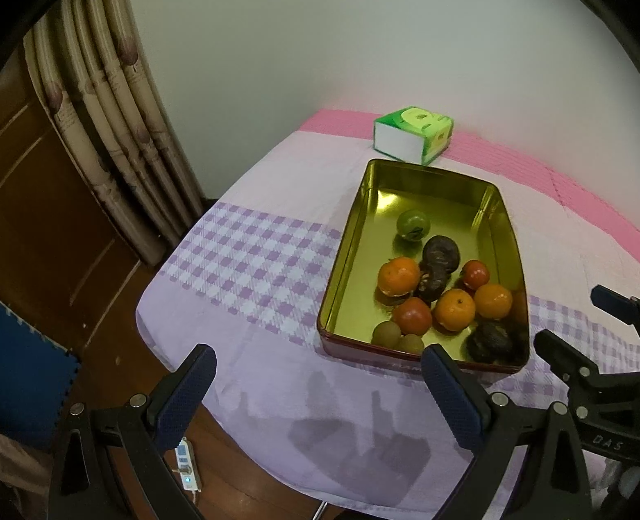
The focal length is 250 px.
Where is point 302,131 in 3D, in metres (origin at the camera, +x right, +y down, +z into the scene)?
(-0.037, -0.273, 0.487)

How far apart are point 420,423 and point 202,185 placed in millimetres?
1181

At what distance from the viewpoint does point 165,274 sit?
0.284 meters

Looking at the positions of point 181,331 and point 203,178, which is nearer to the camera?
point 181,331

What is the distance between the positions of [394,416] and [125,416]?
188mm

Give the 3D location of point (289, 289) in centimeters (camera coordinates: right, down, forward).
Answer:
(-3.1, 3.0, 25.2)

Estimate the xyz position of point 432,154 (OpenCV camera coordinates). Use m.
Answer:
(0.183, -0.175, 0.362)

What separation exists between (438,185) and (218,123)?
753 mm

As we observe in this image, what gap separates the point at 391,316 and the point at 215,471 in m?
0.755

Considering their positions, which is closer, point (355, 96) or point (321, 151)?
point (321, 151)

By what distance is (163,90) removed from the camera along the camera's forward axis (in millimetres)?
659

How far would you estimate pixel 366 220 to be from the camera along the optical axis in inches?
11.77

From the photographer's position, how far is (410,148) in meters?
0.354

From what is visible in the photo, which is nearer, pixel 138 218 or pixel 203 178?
pixel 138 218

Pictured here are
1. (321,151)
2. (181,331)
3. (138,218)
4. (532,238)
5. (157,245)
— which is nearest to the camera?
(181,331)

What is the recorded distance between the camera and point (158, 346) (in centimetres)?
23.2

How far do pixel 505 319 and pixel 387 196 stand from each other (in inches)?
8.34

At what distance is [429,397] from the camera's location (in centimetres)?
17.5

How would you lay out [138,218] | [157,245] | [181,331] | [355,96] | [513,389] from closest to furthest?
[513,389]
[181,331]
[355,96]
[138,218]
[157,245]

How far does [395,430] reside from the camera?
162mm

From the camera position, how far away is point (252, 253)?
0.288 meters

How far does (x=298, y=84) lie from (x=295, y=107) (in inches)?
2.81

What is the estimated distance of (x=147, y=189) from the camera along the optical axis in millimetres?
811
